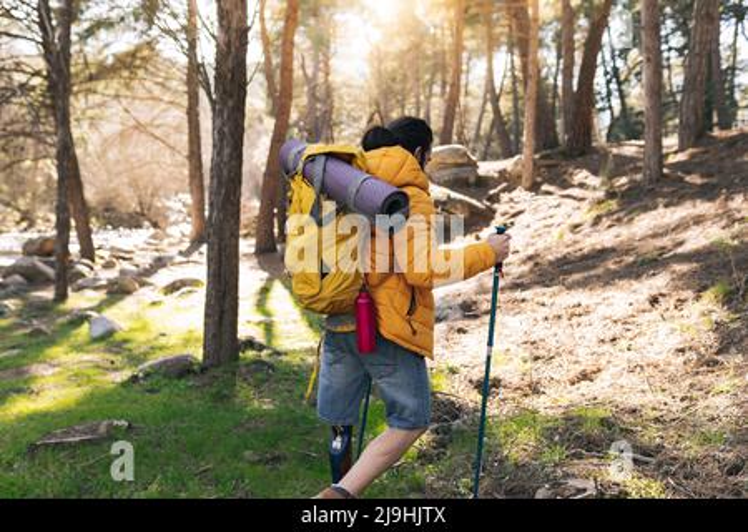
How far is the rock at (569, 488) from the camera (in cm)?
408.6
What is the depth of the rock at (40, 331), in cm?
982.0
